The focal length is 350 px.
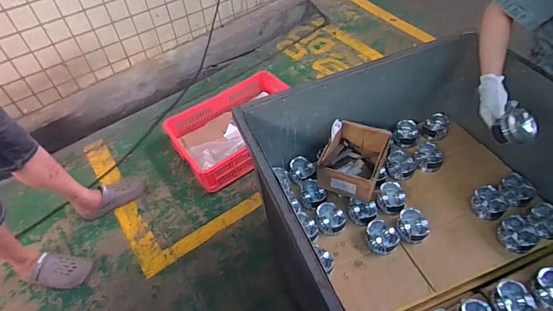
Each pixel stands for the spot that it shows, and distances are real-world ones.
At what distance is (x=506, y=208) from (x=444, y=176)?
0.207m

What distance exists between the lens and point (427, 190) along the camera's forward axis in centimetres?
111.8

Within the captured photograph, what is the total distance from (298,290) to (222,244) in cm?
58.9

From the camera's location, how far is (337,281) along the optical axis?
2.805ft

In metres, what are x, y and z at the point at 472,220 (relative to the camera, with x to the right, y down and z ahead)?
(0.530, 0.177, 0.952)

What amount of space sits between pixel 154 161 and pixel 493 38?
55.23 inches

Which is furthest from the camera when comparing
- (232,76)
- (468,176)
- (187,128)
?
(232,76)

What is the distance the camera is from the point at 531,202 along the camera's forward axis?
866mm

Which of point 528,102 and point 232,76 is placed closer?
point 528,102

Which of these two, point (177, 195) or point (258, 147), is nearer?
point (258, 147)

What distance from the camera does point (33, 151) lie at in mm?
1177

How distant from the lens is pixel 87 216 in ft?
4.751

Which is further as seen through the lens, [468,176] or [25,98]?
[25,98]

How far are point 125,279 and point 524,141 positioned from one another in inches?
51.67

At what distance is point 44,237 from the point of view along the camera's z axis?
1413 millimetres

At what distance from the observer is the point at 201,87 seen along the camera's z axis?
6.569ft

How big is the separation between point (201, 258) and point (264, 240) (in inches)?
10.03

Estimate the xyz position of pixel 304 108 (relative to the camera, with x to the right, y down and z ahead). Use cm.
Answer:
(7.5, -12.6, 95.0)

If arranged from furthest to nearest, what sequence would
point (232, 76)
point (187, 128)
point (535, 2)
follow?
1. point (232, 76)
2. point (187, 128)
3. point (535, 2)

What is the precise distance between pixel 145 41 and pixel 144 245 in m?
1.233

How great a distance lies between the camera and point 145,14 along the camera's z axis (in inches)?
75.94

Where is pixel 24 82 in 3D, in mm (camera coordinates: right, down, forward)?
(-1290, -372, 1756)

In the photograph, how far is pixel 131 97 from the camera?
2.011 m
